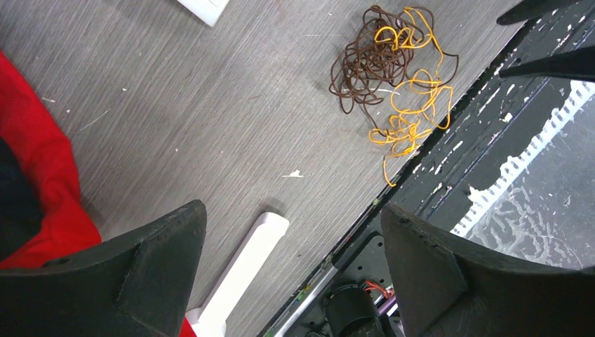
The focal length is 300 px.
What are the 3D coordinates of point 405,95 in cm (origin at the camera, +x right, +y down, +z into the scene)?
(11.9, -8.2, 33.4)

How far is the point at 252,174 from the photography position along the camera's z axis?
33.3 cm

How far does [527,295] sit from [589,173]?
1.633 ft

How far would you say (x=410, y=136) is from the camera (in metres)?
0.35

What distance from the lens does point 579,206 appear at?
16.56 inches

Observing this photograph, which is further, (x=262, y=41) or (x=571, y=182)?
(x=571, y=182)

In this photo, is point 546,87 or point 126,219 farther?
point 546,87

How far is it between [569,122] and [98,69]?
1.754ft

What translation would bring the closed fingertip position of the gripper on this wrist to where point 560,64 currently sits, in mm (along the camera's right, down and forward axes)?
(168, -84, 39)

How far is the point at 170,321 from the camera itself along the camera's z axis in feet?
0.35

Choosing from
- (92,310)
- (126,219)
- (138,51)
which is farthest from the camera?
(126,219)

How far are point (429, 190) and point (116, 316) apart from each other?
1.201ft

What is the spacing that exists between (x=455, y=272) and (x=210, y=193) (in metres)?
0.29

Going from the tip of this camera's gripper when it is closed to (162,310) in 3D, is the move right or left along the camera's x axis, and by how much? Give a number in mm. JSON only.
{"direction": "left", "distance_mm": 43}

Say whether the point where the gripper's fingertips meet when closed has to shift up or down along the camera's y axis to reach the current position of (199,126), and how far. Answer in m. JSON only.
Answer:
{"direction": "up", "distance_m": 0.063}

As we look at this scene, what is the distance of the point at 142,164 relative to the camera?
310 mm

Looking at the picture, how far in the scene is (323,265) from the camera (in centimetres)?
38.7

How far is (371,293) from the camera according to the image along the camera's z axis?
1.301ft

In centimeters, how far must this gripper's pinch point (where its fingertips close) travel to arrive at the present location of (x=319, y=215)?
21.9

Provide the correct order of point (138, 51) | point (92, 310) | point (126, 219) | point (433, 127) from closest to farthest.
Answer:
point (92, 310) < point (138, 51) < point (126, 219) < point (433, 127)

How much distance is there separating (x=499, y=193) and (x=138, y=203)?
1.438 feet

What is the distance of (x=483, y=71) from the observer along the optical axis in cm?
34.0

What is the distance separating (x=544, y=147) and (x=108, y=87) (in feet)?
1.65

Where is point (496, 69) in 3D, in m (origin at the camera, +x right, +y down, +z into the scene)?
(0.227, -0.115, 0.342)

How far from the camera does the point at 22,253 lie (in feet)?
0.91

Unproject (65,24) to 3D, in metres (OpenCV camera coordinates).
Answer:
(-0.202, -0.128, 0.262)

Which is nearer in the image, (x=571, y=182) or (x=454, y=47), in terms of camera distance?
(x=454, y=47)
